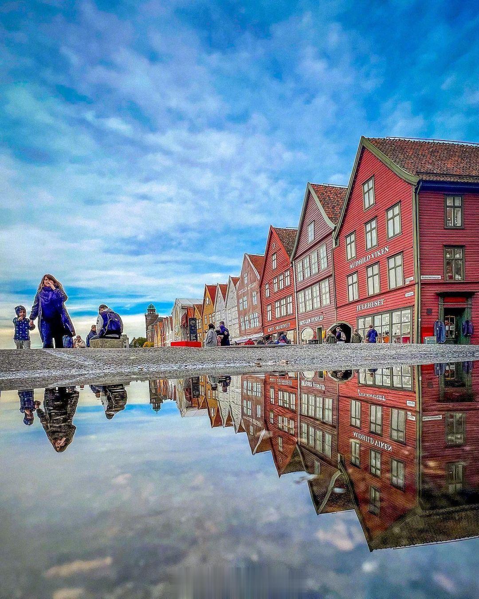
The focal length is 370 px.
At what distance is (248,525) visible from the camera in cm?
96

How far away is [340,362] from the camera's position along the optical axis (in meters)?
9.07

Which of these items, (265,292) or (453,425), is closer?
(453,425)

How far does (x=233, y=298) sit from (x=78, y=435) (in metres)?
49.3

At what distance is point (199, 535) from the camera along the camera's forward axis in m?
0.91

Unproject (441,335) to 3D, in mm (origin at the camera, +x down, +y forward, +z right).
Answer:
(1805, 18438, 10066)

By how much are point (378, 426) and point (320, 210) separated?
95.0 ft

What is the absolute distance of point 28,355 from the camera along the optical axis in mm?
9797

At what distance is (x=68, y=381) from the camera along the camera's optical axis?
19.3ft

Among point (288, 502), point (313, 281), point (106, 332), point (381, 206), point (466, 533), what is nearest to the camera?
point (466, 533)

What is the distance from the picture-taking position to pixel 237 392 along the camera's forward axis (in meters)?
4.16

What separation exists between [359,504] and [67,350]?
11.8m

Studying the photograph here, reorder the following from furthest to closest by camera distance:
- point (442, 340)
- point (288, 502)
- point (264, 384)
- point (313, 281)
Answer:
point (313, 281) > point (442, 340) > point (264, 384) > point (288, 502)

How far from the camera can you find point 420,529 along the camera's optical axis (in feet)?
2.97

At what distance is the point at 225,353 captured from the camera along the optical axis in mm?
11648

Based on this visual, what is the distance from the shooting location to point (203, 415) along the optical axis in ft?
9.40

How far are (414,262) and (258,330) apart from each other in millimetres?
24357

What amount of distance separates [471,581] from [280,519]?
439 mm

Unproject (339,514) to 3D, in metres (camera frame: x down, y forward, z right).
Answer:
(0.58, 1.00, 0.27)

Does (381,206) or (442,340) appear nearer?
(442,340)

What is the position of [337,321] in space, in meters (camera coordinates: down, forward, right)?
(1.58, 27.05, 7.16)

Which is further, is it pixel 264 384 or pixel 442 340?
pixel 442 340

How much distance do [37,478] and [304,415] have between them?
66.9 inches
